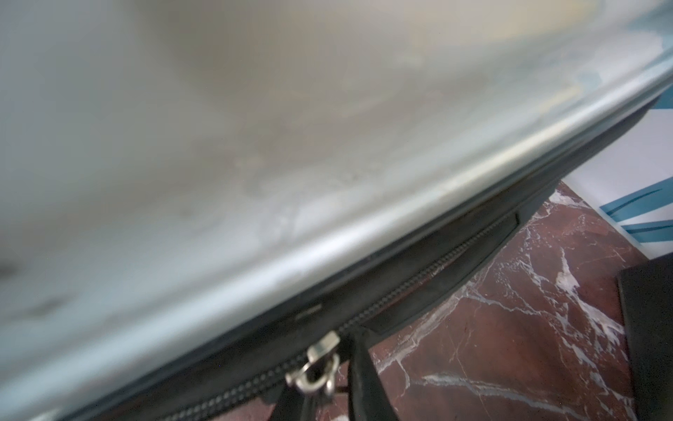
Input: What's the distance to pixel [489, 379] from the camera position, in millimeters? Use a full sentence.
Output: The estimated depth of pixel [489, 379] from the camera is 172 millimeters.
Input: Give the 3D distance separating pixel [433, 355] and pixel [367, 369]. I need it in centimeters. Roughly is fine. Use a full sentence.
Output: The distance separating pixel [433, 355] and pixel [367, 369] is roughly 14 centimeters.
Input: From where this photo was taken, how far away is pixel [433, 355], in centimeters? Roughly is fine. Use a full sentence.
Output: The z-distance from the camera to pixel [433, 355] is 18 centimeters.
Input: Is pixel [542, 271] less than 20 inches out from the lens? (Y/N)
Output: Y
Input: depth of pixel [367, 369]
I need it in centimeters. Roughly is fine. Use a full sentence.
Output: Pixel [367, 369] is at a depth of 7 centimeters.
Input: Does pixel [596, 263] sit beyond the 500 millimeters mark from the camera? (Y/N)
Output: N
